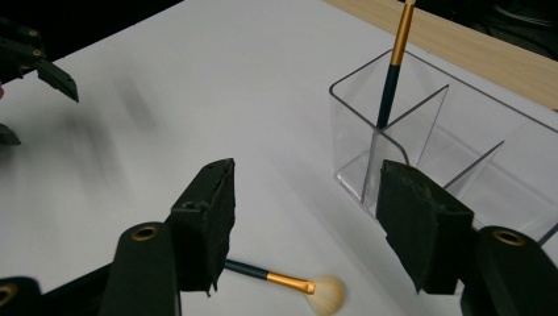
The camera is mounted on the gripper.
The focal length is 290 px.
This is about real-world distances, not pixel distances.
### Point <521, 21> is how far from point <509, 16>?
approx 0.055 metres

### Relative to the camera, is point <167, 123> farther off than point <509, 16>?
No

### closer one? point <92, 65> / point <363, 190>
Point <363, 190> sits closer.

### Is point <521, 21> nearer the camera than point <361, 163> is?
No

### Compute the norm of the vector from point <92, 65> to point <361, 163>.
That's roughly 0.459 metres.

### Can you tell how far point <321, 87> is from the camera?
Somewhere near 0.328 metres.

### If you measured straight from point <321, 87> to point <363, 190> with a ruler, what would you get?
About 0.155 metres apart.

